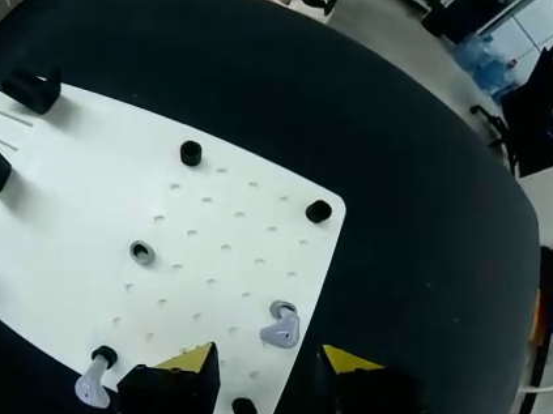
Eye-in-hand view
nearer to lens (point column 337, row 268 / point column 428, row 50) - point column 337, row 268
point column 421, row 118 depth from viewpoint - 24.2 cm
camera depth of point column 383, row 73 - 24.3 cm
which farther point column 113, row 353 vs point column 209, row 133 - point column 209, row 133
